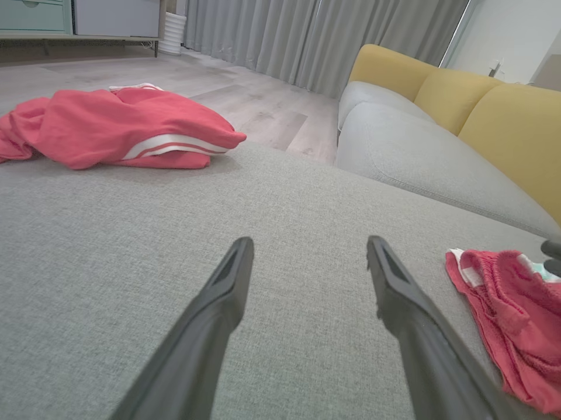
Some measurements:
**How far does the garment seen at (537, 344) lie from the point of view of this shot? Measure in cm. Digits only.**
18.3

**Which is closer to the camera if you compare the point at (9, 91) and the point at (265, 370)?**
point at (265, 370)

**Tell me how far into the scene the point at (352, 312) sits, measured from the camera. Measure in cm. Digits only.**
20.8

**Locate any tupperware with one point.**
No tupperware in view.

